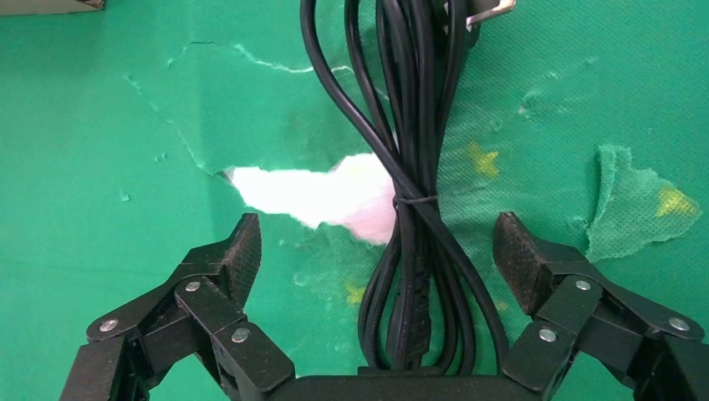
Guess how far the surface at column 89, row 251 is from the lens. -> Roughly 0.259 meters
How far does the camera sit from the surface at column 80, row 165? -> Roughly 0.250 meters
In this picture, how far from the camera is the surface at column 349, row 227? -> Roughly 0.195 meters
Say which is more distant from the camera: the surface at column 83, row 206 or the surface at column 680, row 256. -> The surface at column 83, row 206
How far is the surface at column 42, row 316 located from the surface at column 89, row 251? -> Roughly 0.084 meters
